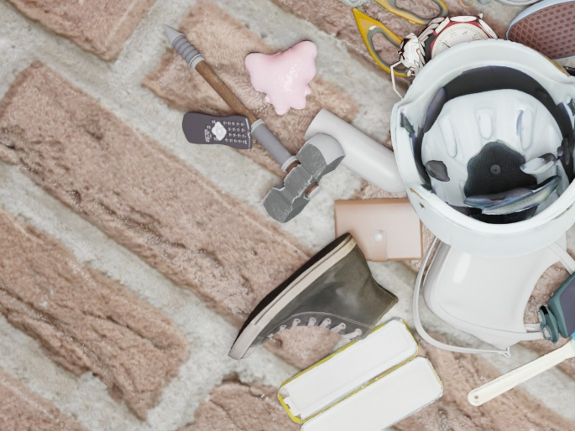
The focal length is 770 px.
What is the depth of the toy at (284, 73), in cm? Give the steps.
Opposite edges: (310, 41), (277, 114)
Physical span across the view ~ 10.9 cm
Apparent span = sqrt((310 - 277)**2 + (114 - 41)**2) = 80 px
Distance from the camera = focal length * physical span / apparent span = 770 * 10.9 / 80 = 104.9 cm
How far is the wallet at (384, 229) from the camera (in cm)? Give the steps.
Opposite edges: (335, 229), (421, 229)
Physical span across the view ~ 11.9 cm
Apparent span = 421 - 335 = 86 px
Distance from the camera = focal length * physical span / apparent span = 770 * 11.9 / 86 = 106.5 cm
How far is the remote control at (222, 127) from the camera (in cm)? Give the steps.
Opposite edges: (182, 127), (251, 133)
Physical span across the view ~ 9.4 cm
Apparent span = sqrt((251 - 182)**2 + (133 - 127)**2) = 69 px
Distance from the camera = focal length * physical span / apparent span = 770 * 9.4 / 69 = 104.9 cm
